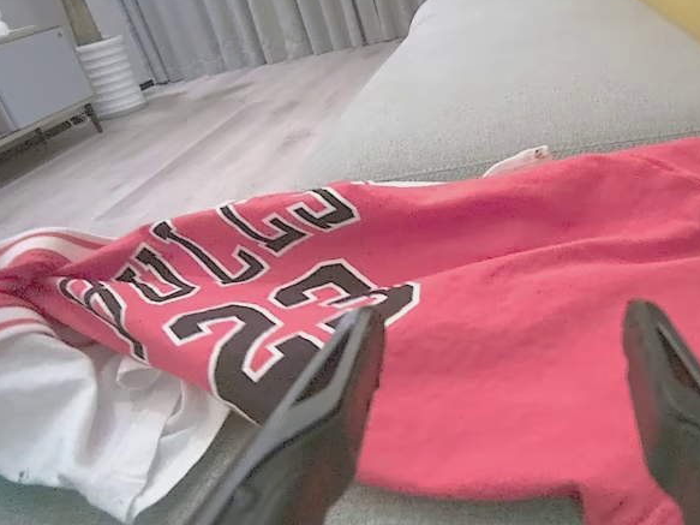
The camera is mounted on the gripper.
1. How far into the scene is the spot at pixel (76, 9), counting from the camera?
Roughly 328.2 cm.
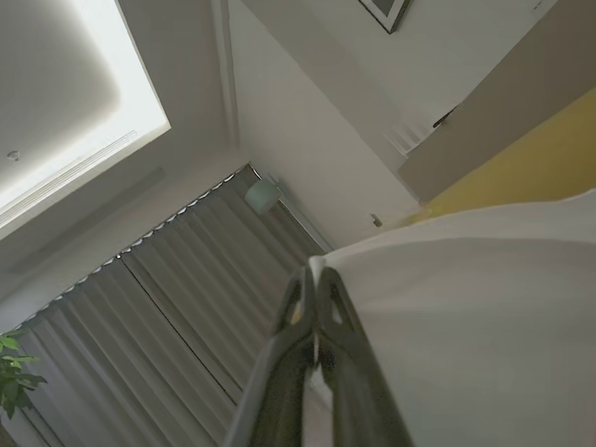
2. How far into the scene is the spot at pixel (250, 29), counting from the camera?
Roughly 202.9 cm.
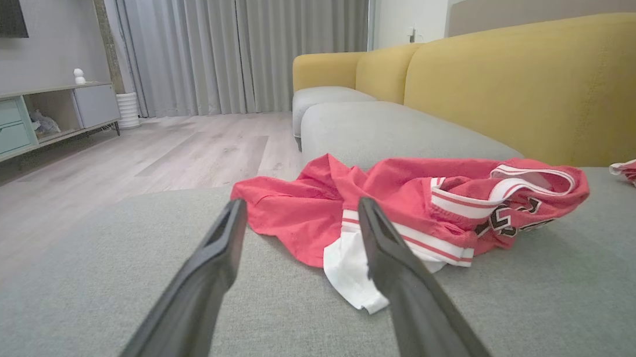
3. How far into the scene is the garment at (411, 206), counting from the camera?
Roughly 30.1 cm.
